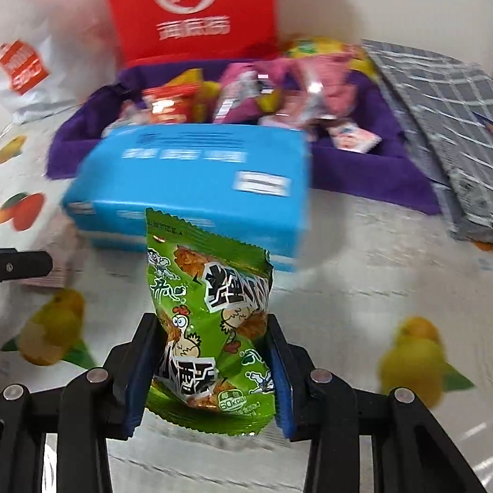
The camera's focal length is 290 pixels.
Prompt: The green snack packet @ (209, 284) is the goal: which vertical direction on screen gets the purple cloth @ (383, 174) there?
a. down
b. up
Response: a

Prompt: In this wrist photo, which way must the grey checked cloth @ (432, 113) be shifted sideways to sit at the horizontal centre?
a. right
b. left
Response: b

Prompt: Pick right or left: which side of the green snack packet @ (209, 284) is the purple cloth @ (383, 174) on in the image?
a. right
b. left
Response: a

Prompt: Is the width of the green snack packet @ (209, 284) smaller than 9 centimeters?
a. No
b. Yes
Response: b

